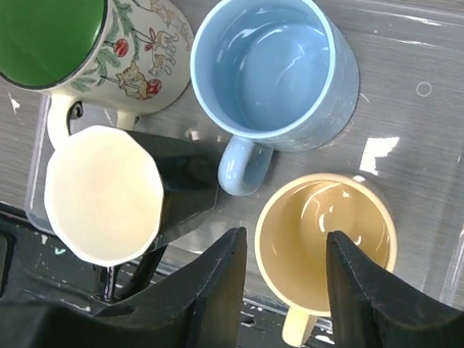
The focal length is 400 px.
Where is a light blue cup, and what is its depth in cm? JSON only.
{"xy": [274, 68], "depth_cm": 31.6}
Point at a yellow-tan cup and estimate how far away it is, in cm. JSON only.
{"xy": [315, 205], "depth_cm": 31.0}
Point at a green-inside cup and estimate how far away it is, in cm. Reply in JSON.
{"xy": [39, 11], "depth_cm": 27.9}
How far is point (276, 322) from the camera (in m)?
0.334
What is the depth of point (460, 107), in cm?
28.8
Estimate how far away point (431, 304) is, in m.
0.077
